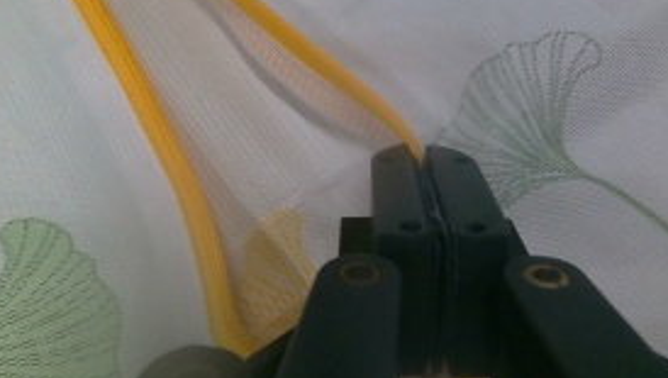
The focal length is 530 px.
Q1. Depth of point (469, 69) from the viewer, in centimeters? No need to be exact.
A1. About 12 centimeters from the camera.

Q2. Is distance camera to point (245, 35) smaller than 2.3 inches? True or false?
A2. false

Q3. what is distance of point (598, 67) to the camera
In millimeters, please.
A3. It's about 119 millimeters away.

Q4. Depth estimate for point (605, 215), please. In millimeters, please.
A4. Close to 112 millimeters.

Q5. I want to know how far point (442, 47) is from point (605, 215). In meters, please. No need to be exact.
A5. Best guess: 0.05 meters.

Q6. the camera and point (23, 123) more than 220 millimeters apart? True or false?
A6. false

